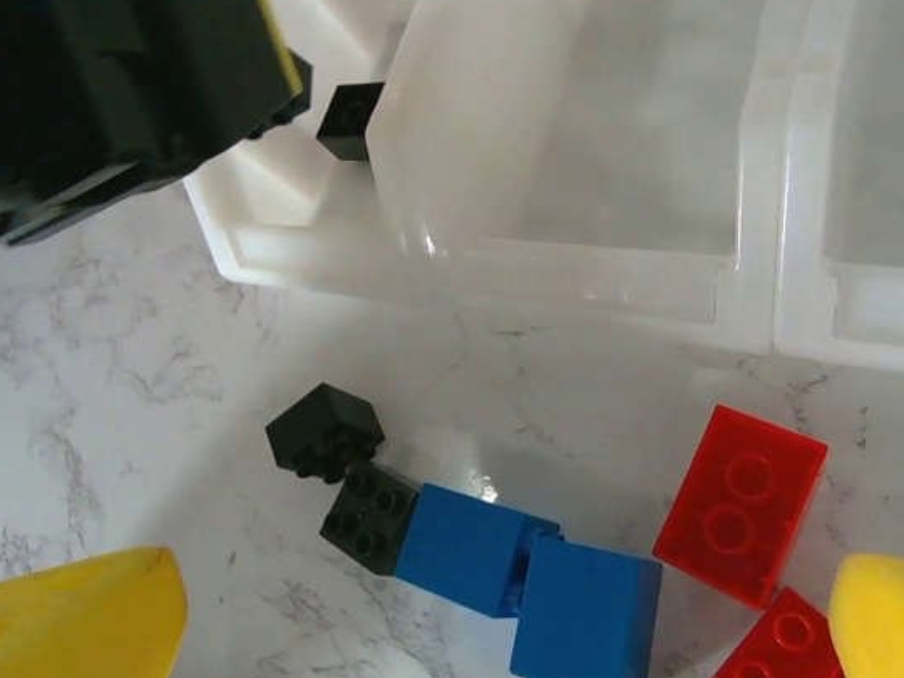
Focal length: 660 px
how long is the red lego seen at (729, 531) actually, not in the image
In centimeters, please.

About 4.7cm

